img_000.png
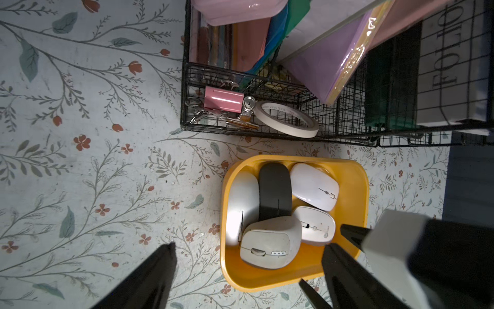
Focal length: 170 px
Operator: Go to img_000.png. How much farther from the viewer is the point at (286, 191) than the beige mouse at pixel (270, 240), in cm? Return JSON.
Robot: {"result_cm": 4.1}
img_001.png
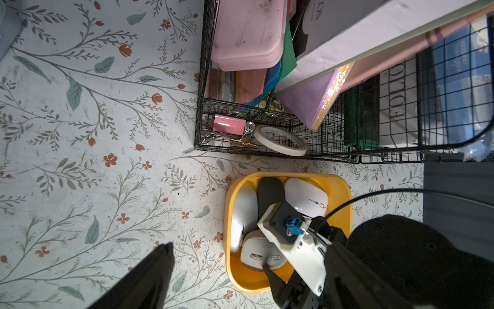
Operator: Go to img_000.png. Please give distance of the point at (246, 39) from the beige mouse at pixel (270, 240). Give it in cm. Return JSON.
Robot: {"result_cm": 23.7}
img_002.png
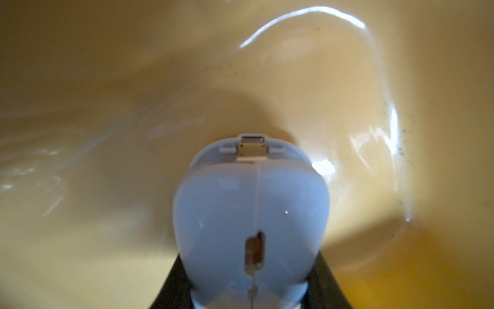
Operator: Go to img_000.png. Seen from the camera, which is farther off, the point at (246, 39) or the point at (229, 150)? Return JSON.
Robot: {"result": "point at (229, 150)"}
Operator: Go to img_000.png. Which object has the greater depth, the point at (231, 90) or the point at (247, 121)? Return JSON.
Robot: {"result": "point at (247, 121)"}
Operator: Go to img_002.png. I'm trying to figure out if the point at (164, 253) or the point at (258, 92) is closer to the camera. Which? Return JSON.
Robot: {"result": "point at (258, 92)"}
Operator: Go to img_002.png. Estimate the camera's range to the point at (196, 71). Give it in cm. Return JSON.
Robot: {"result_cm": 6.2}
